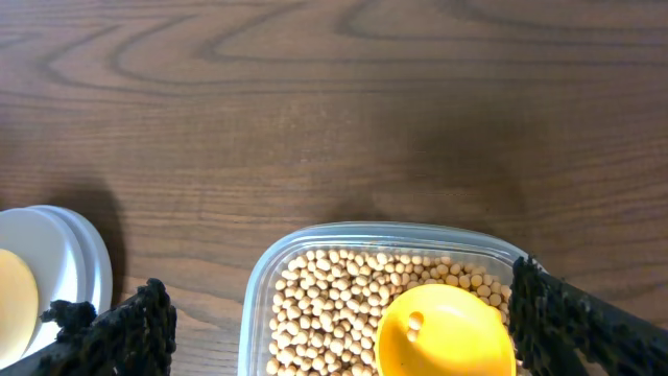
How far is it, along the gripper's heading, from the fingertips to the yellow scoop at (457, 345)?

Roughly 5.4 cm.

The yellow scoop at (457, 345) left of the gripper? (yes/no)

No.

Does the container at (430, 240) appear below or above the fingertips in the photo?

Above.

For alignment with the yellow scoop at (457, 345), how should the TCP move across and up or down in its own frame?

6.6 cm right, 7.7 cm down.

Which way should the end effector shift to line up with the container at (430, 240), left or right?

Right.

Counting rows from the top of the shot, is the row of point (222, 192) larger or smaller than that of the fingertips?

Smaller.

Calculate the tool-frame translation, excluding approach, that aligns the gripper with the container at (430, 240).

5.2 cm right, 2.9 cm down.

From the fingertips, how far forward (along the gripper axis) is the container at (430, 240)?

Roughly 7.8 cm.

